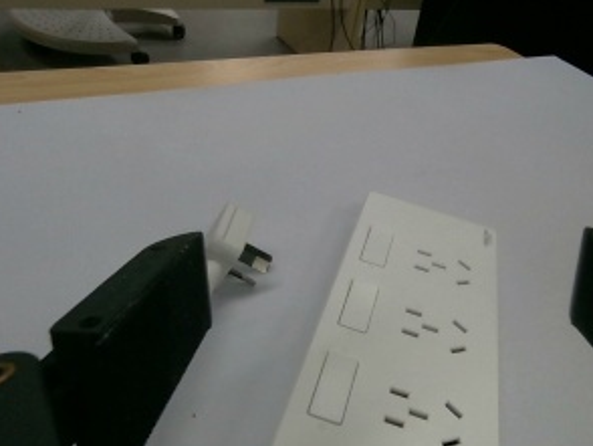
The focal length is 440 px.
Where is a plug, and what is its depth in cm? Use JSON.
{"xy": [230, 251], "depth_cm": 21.0}
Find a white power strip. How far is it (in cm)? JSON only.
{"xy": [394, 404], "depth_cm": 17.6}
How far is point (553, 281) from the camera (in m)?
0.29
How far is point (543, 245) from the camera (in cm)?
31.4
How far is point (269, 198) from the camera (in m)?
0.29
